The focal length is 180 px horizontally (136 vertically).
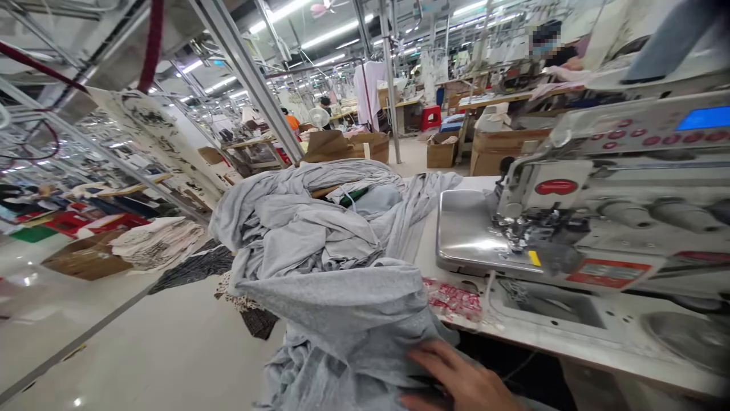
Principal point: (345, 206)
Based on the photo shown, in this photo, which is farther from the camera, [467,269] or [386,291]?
[467,269]

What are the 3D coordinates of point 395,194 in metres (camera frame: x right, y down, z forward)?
(0.151, -0.049, 0.546)

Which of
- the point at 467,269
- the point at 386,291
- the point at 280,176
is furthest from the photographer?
the point at 280,176

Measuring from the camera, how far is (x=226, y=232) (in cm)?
49.8

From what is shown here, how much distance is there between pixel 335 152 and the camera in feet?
2.364

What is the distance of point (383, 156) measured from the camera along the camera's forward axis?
2.104 m

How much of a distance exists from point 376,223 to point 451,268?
0.195 metres

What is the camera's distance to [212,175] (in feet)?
1.704

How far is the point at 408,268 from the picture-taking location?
28.9 cm

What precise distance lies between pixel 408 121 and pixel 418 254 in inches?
166.51

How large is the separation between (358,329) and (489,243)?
270mm

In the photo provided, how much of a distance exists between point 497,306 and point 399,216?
267 mm

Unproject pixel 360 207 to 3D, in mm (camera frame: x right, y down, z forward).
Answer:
(43, 3, 538)

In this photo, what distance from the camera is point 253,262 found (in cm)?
45.4

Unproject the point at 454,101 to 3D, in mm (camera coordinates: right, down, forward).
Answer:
(1564, -2022, 2595)

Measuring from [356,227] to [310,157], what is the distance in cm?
44.4

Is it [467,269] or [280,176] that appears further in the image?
[280,176]

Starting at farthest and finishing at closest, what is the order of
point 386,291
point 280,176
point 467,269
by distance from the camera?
point 280,176, point 467,269, point 386,291

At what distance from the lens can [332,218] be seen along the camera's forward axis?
43.9cm

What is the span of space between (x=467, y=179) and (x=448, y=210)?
1.054 feet

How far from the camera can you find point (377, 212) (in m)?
0.521

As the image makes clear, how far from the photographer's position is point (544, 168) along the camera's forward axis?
19.7cm
